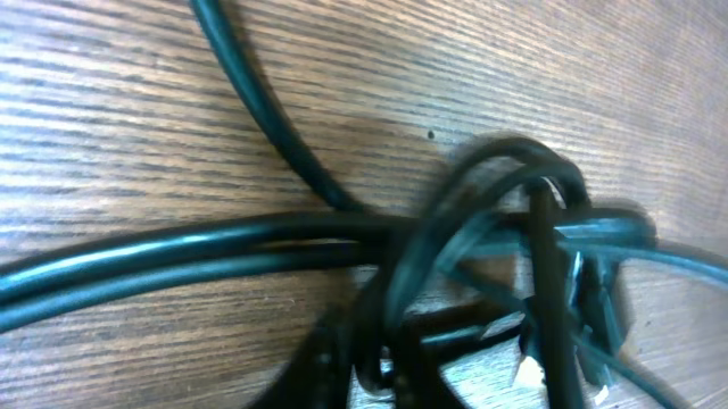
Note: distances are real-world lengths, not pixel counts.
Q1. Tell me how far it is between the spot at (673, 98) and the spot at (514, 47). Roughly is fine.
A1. Approx. 11 cm.

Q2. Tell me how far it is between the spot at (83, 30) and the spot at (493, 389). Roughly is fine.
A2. Approx. 16 cm.

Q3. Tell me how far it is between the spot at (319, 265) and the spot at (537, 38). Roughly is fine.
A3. Approx. 10 cm.

